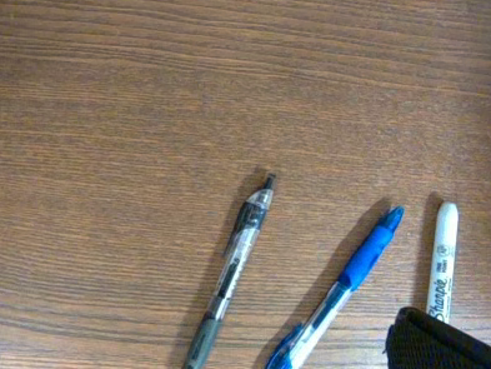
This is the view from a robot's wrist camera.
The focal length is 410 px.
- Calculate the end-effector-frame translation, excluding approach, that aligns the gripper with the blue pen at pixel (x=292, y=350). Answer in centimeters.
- 5.5 centimeters to the right, 11.3 centimeters down
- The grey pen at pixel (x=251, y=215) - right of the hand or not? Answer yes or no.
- yes
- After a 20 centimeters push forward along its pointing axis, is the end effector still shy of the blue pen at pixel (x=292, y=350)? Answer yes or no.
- no
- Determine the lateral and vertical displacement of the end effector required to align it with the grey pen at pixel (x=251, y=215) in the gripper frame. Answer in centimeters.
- 3.1 centimeters to the right, 4.5 centimeters down
